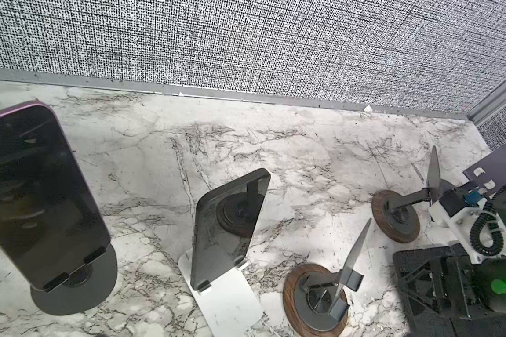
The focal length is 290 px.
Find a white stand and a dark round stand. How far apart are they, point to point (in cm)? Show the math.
White stand: at (230, 305), depth ≈ 35.2 cm
Dark round stand: at (86, 289), depth ≈ 31.9 cm
Difference in the image plane ≈ 15.6 cm
Depth difference = 35.2 − 31.9 = 3.3 cm
Distance = √(difference in the image plane² + depth difference²) = √(15.6² + 3.3²) = 15.9 cm
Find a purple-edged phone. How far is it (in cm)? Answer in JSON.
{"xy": [4, 161], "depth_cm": 19.9}
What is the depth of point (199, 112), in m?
0.493
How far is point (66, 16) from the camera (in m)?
0.410
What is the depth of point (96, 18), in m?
0.421
